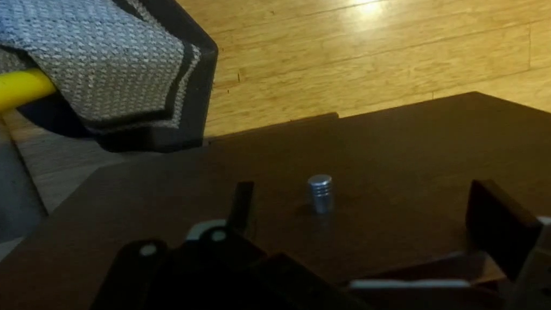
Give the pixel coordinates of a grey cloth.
(102, 57)
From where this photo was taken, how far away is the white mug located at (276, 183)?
I don't see the white mug anywhere in the frame.
